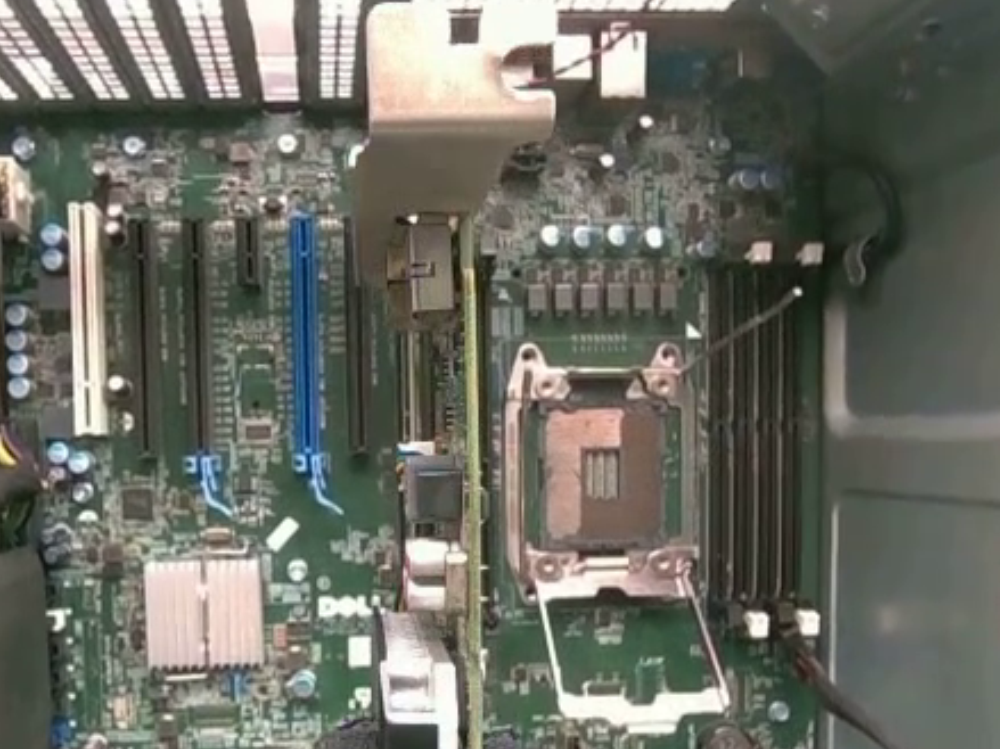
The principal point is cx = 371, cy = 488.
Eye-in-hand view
1. so where's the CPU socket relative to the camera? x, y, z please, in cm, axes x right, y down, z forward.
(9.0, -0.4, 35.6)
